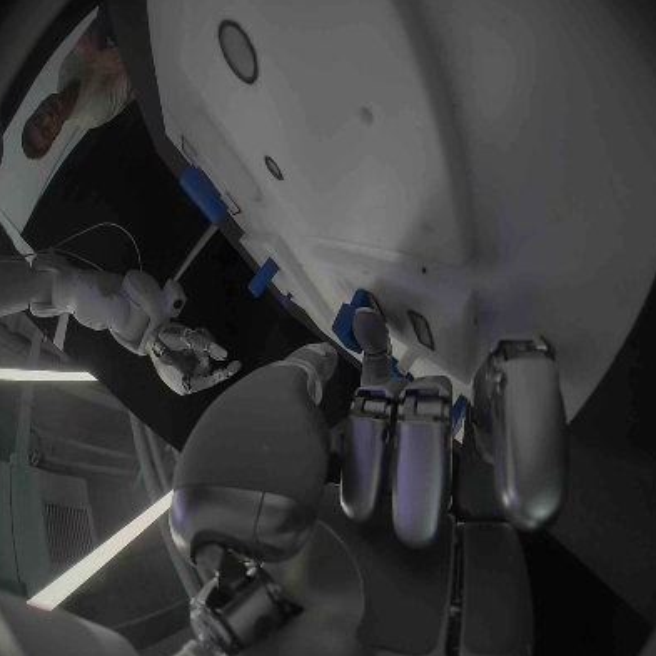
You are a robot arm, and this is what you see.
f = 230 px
Say the depth of the surface at <281, 157>.
Answer: 93 mm
What's the camera's distance to the surface at <326, 306>?
Answer: 261 mm
What depth would a depth sensor at the camera report for the surface at <234, 326>?
Answer: 1208 mm
In this image, is the surface at <299, 124> over 160 mm away from the camera?
Answer: nope
The surface at <299, 124> and the surface at <234, 326>: distance?
Answer: 1249 mm
How far is the surface at <174, 222> from me, looking through this camera?
Answer: 1008 mm
What's the camera depth reading for the surface at <244, 281>?
Answer: 1220 mm
Estimate how far from the lens the surface at <254, 346> is.
Answer: 1217 mm
